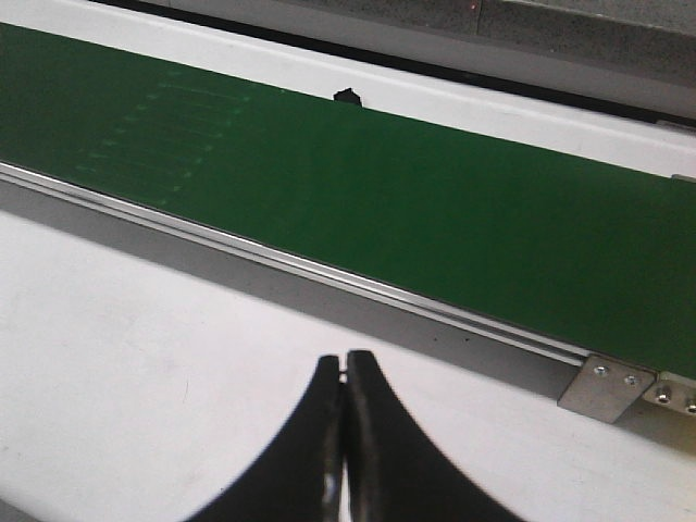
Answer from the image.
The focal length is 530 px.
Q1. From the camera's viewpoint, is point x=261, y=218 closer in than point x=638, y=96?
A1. Yes

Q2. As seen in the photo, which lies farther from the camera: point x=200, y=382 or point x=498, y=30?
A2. Point x=498, y=30

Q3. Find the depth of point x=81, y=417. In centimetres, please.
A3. 34.6 centimetres

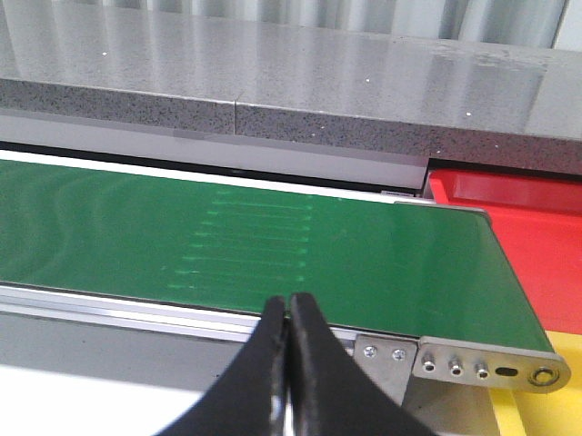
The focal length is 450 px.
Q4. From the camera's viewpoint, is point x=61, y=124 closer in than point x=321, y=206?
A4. No

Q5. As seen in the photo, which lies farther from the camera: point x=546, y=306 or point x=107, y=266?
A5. Point x=546, y=306

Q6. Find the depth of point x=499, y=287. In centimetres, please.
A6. 29.0 centimetres

